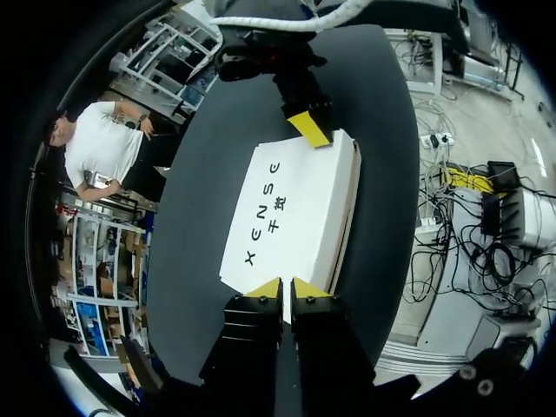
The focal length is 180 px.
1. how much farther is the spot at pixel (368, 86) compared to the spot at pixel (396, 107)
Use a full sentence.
From the viewpoint, the spot at pixel (368, 86) is farther than the spot at pixel (396, 107) by approximately 1.2in.
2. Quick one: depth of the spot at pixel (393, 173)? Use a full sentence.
The depth of the spot at pixel (393, 173) is 7.4in.
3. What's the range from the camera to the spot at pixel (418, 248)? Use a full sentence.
The picture puts the spot at pixel (418, 248) at a depth of 27.4in.
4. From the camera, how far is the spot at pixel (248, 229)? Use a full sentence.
From the lens, the spot at pixel (248, 229) is about 8.5in away.
